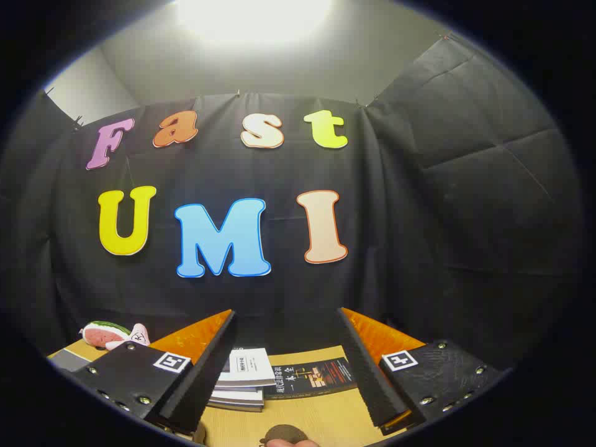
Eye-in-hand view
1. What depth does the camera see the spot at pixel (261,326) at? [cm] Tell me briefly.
62.0 cm.
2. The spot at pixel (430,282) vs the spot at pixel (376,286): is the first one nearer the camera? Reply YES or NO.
YES
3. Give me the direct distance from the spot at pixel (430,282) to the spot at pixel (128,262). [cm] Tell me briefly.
They're about 105.6 cm apart.
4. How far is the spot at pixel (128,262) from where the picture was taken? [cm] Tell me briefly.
It's about 51.0 cm away.
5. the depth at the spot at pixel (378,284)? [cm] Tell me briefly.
Roughly 70.0 cm from the viewpoint.
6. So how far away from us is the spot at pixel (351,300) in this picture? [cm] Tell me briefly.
Depth: 70.6 cm.
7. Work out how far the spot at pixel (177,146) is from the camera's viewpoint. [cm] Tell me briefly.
The camera is 58.6 cm from the spot at pixel (177,146).
